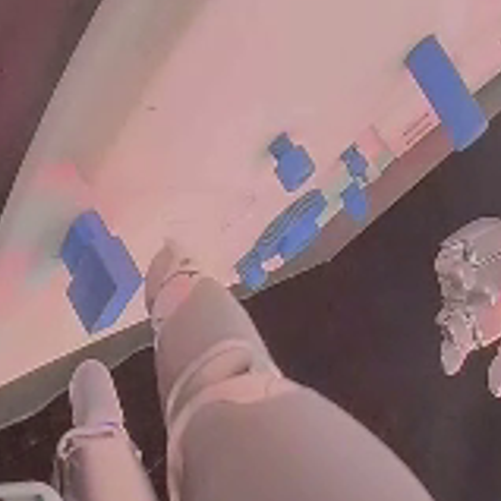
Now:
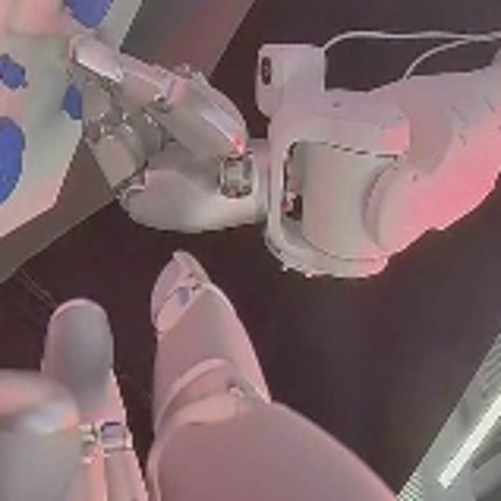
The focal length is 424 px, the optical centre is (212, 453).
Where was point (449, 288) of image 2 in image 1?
out of view
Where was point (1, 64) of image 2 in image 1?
[353, 149]
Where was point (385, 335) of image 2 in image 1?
[481, 488]
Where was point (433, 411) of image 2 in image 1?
out of view
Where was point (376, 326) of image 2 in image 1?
[475, 476]
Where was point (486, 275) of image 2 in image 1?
out of view
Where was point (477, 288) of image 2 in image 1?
out of view
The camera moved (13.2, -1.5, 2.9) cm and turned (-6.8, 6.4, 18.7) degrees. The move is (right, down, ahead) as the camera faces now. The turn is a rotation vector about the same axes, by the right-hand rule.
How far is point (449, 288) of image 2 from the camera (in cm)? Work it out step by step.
Same point in image 1: out of view, so can't triangulate
Estimated depth ≈ 106.9 cm
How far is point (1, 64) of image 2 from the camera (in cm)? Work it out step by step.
Same point in image 1: (353, 149)
Lens distortion: too large to triangulate
Estimated depth ≈ 19.3 cm
